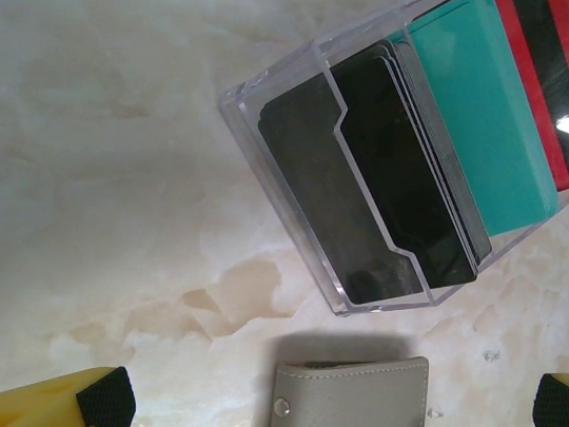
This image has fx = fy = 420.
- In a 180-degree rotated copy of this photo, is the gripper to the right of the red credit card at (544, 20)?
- Yes.
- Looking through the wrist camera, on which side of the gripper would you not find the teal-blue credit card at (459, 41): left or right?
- Left.
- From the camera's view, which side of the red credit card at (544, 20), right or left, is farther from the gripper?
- Right.
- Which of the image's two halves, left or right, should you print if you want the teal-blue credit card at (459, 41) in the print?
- Right.
